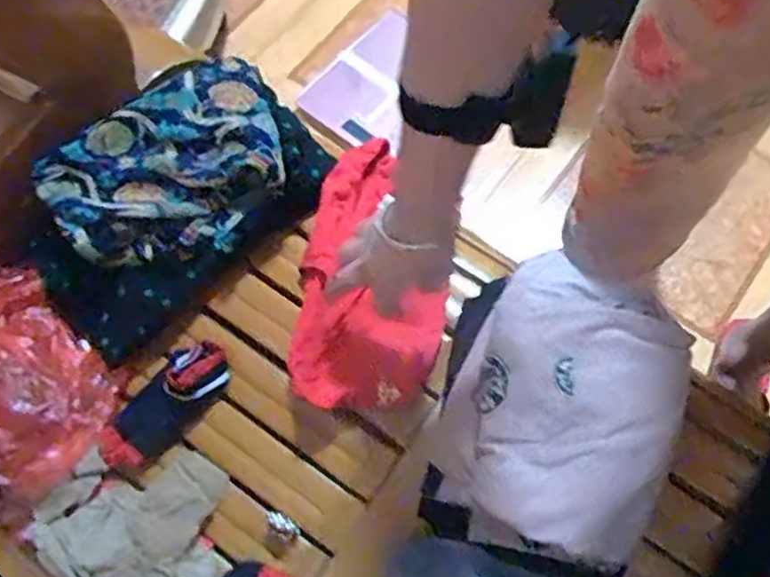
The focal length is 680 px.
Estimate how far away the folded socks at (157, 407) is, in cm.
68.5
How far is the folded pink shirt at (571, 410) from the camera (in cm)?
60.8
